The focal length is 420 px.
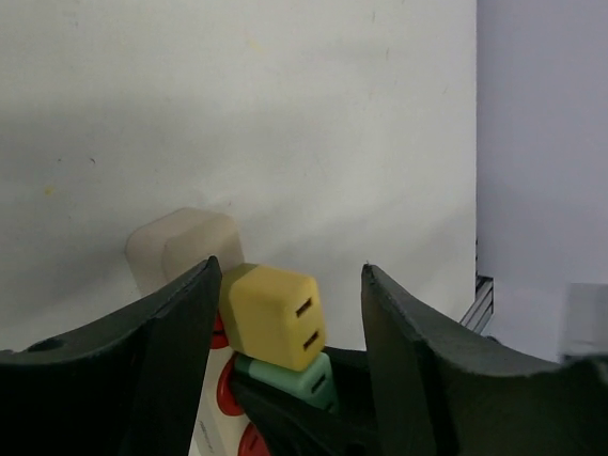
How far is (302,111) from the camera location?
28.8 cm

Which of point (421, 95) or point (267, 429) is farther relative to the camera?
point (421, 95)

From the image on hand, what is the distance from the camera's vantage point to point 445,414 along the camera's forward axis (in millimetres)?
62

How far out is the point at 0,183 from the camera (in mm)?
155

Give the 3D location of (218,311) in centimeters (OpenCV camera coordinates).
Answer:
(-4.1, 4.0, 20.4)

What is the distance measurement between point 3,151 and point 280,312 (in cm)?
12.4

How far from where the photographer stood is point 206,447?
0.784ft

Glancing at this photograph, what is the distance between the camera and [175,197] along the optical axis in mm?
215

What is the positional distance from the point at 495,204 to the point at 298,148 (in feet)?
1.695

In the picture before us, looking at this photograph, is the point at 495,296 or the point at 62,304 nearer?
the point at 62,304

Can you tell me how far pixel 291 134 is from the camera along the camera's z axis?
11.04 inches

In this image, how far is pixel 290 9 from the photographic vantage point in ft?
0.877

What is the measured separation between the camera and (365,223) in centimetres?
37.3

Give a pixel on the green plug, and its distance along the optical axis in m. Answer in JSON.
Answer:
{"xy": [292, 381], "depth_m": 0.196}

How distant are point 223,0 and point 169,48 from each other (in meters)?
0.048

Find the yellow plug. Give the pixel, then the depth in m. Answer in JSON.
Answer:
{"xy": [276, 313], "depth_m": 0.181}

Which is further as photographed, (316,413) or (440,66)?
(440,66)

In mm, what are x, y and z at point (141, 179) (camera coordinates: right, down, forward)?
(-77, -23, 199)

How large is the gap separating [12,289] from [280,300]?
0.345ft
